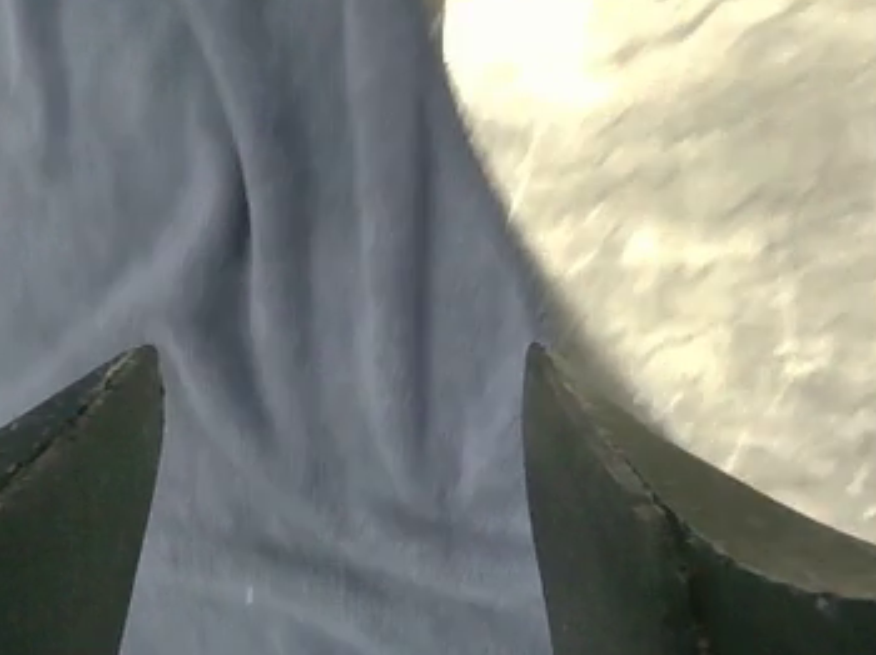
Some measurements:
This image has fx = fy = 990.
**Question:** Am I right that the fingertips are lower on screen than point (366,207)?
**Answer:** yes

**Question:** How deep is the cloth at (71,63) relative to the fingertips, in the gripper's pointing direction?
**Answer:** 165 mm

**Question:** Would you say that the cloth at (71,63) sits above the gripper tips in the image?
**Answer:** yes

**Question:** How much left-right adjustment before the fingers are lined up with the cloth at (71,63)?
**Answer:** 92 mm to the left

